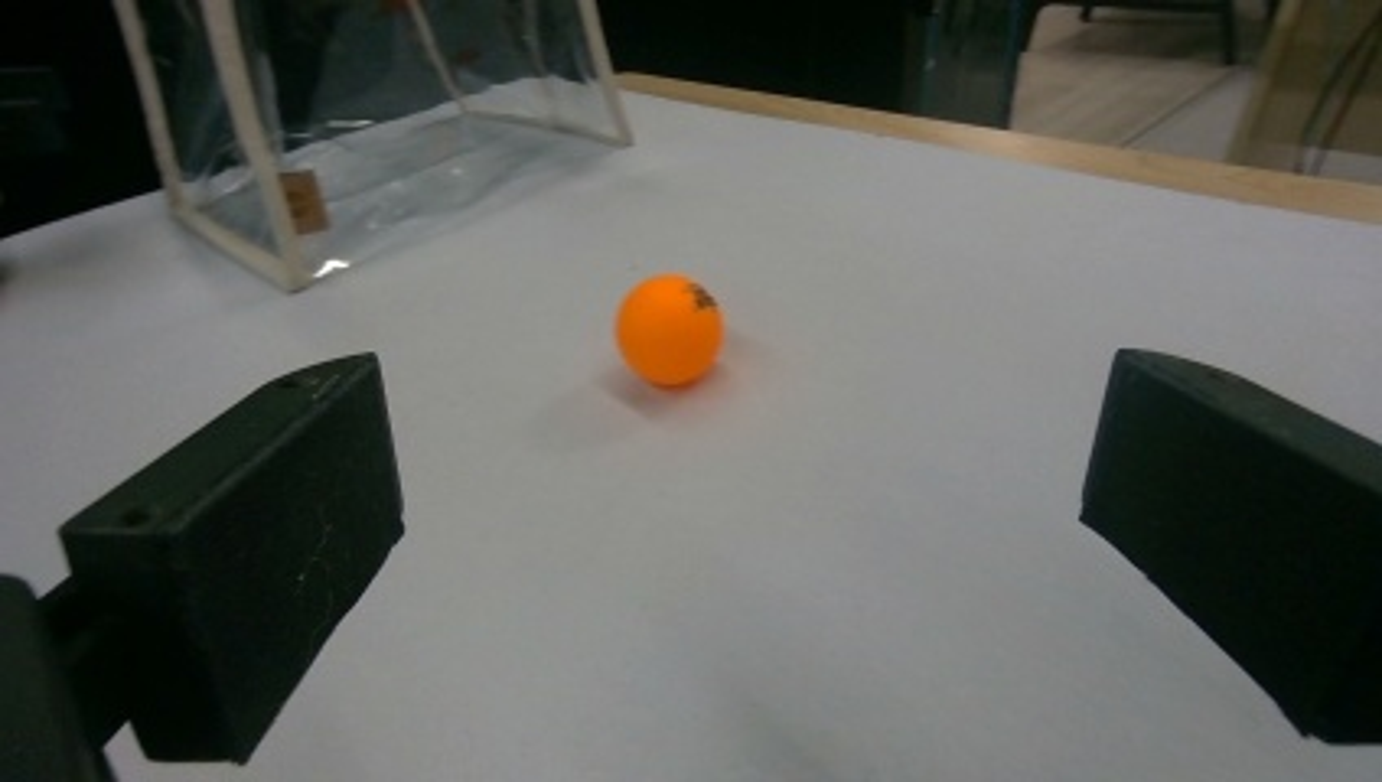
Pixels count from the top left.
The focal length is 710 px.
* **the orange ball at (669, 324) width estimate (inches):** 1.5
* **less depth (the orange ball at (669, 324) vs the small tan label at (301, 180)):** orange ball
